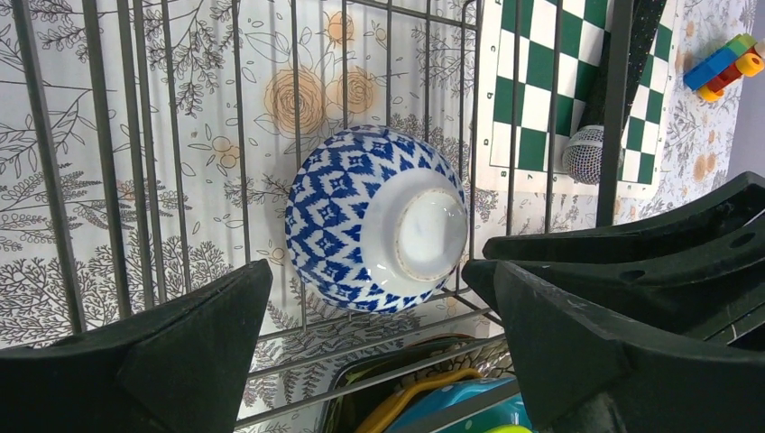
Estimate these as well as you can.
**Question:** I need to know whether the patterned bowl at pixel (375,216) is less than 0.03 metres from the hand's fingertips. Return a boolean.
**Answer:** false

